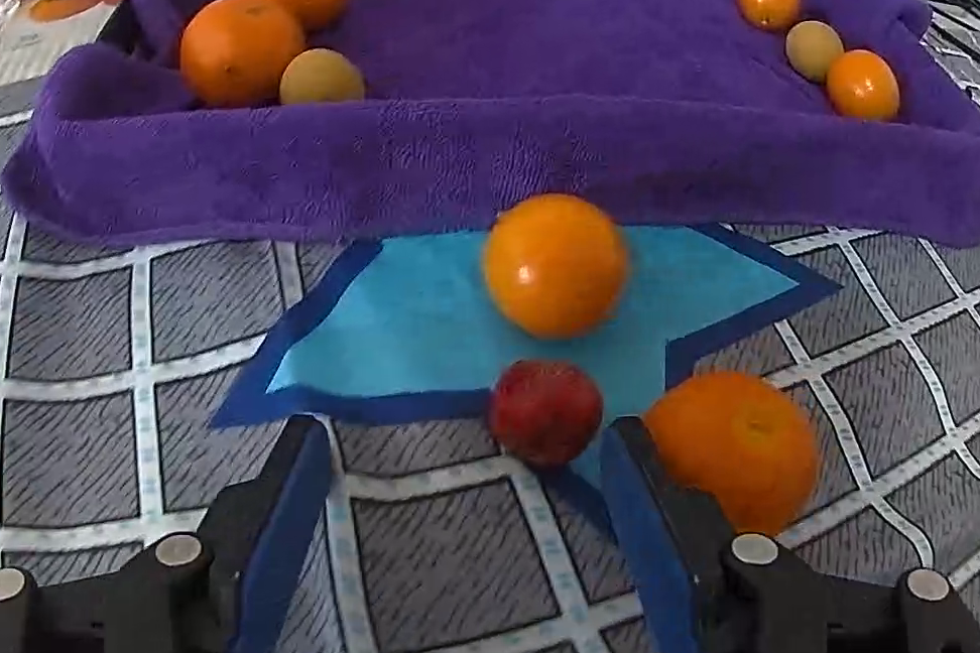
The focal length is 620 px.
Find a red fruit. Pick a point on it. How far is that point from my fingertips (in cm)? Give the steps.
Where the fingertips would meet: pixel (463, 432), depth ≈ 13.1 cm
Red fruit: pixel (543, 411), depth ≈ 12.1 cm
Forward = object depth - fingertip depth = 12.1 - 13.1 = -1.0 cm
Right of the fingertips ≈ 1.6 cm
Down from the fingertips ≈ -0.7 cm
Distance = √(forward² + right² + down²) = √((-1.0)² + 1.6² + (-0.7)²) = 2.0 cm
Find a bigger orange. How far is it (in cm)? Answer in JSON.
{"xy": [738, 446], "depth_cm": 10.5}
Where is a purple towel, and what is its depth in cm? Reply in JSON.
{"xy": [526, 137], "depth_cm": 14.9}
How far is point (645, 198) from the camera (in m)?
0.17
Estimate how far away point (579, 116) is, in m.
0.15
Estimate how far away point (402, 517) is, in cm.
12.0
